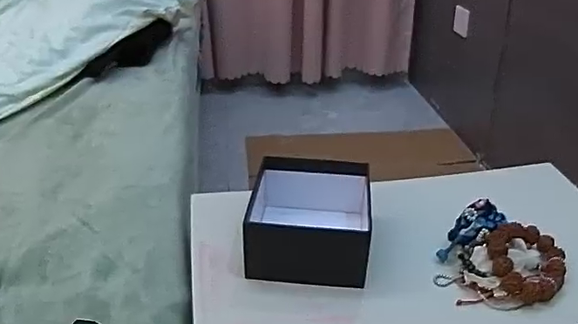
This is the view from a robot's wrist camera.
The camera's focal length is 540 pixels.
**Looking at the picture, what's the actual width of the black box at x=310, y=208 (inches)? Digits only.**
4.0

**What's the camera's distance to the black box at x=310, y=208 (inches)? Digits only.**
18.1

